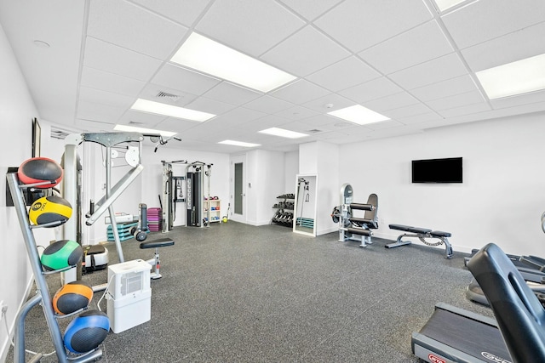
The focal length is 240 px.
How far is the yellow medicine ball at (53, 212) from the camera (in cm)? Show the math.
Edges: (28, 211), (72, 211)
Actual span ≈ 29.0 cm
Span in the image = 72 - 28 = 44 px
Distance from the camera = focal length · actual span / span in the image = 240 · 29.0 / 44 = 158.2 cm
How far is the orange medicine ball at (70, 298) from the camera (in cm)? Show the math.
Edges: (52, 298), (92, 298)
Actual span ≈ 27.2 cm
Span in the image = 92 - 52 = 40 px
Distance from the camera = focal length · actual span / span in the image = 240 · 27.2 / 40 = 163.2 cm
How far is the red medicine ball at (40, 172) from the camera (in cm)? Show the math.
Edges: (17, 172), (62, 172)
Actual span ≈ 29.3 cm
Span in the image = 62 - 17 = 45 px
Distance from the camera = focal length · actual span / span in the image = 240 · 29.3 / 45 = 156.3 cm
